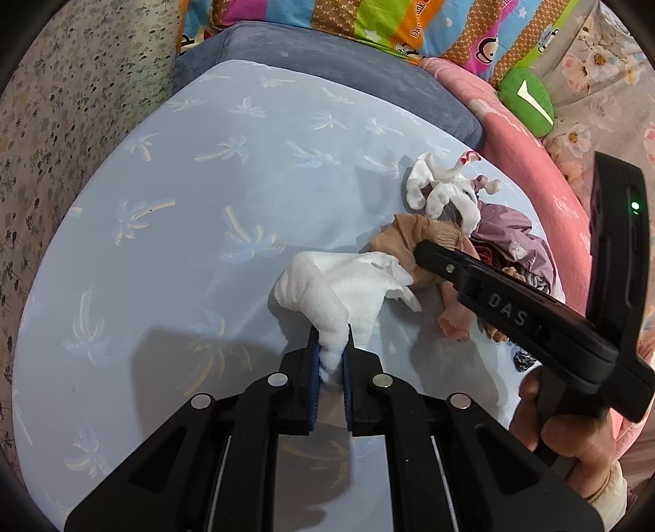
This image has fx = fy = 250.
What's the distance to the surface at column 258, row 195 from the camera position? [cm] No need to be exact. 18 centimeters
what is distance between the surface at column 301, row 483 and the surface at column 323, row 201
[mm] 200 millimeters
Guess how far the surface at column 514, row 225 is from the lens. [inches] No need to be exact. 9 inches
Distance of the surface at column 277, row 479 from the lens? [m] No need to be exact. 0.10 meters
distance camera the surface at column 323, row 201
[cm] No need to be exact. 20 centimeters
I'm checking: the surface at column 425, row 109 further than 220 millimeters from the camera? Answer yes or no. yes
